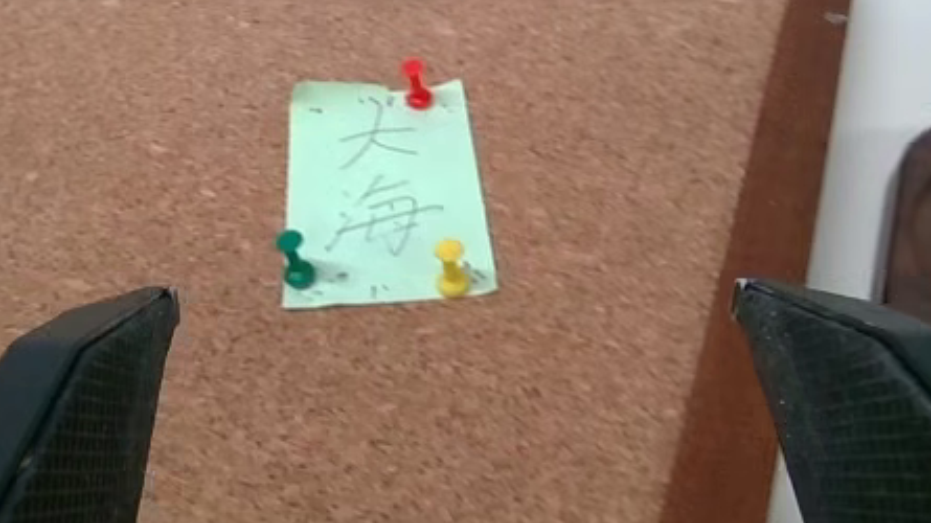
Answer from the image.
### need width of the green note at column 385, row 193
approximately 5.0 cm

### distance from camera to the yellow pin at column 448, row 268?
approximately 18.3 cm

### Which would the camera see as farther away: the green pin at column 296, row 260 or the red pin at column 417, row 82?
the red pin

